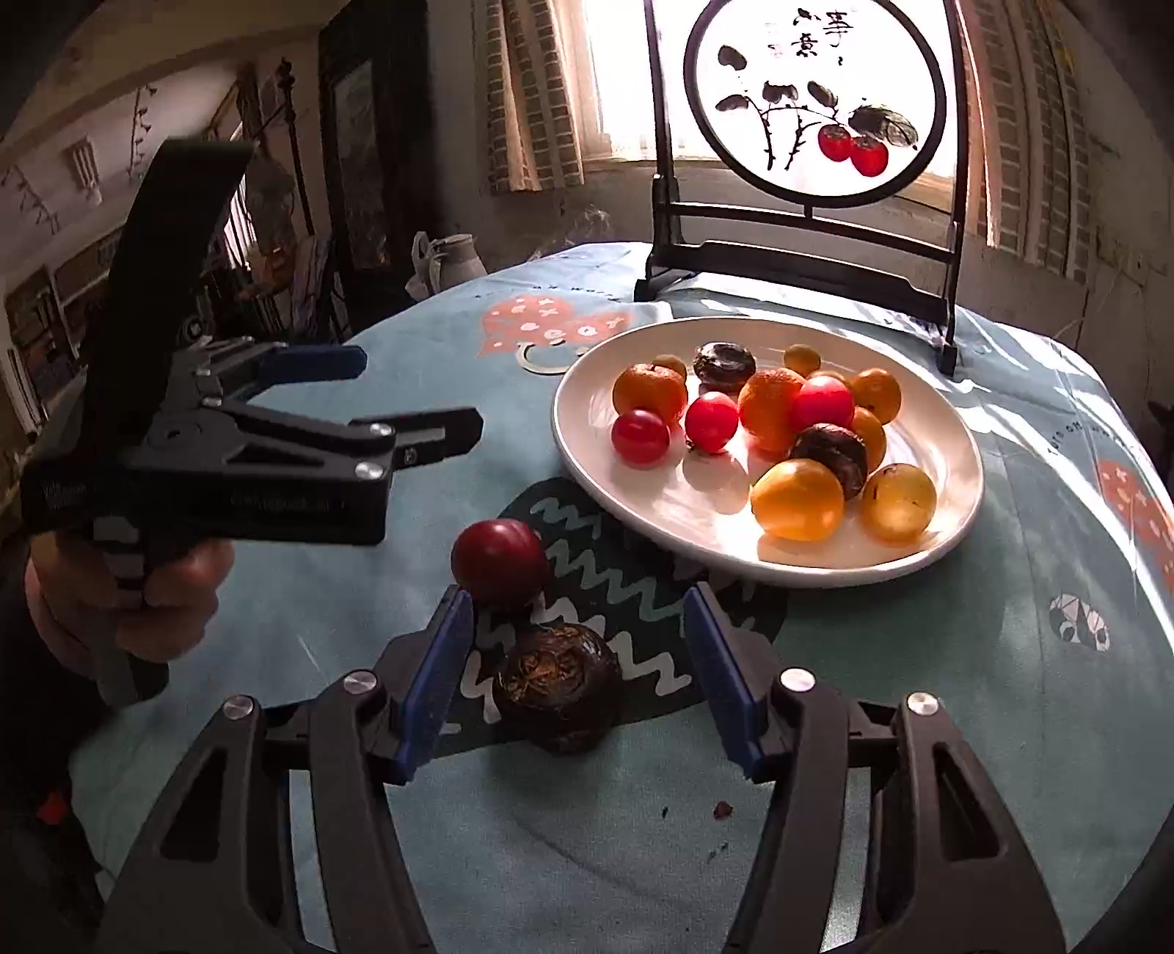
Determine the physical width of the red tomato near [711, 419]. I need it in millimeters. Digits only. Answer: 28
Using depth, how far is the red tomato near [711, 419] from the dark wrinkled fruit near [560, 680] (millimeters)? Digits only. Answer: 155
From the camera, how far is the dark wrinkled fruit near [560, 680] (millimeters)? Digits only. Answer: 137
